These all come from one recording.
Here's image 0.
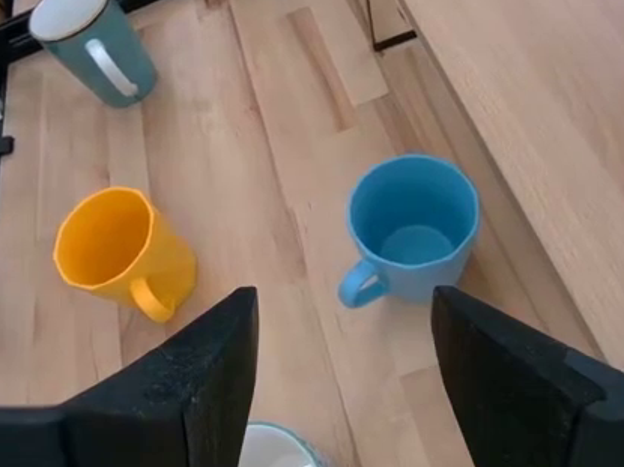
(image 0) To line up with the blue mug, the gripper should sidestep right.
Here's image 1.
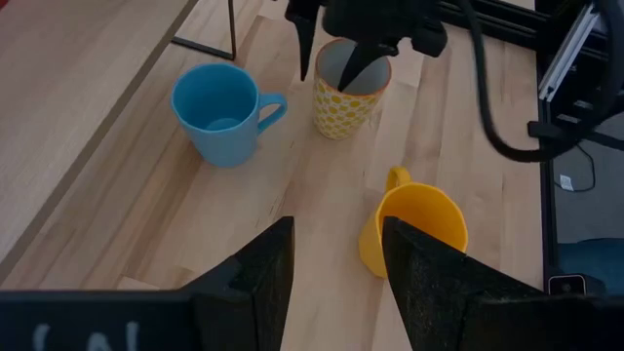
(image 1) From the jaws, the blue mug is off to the left as seen in the photo.
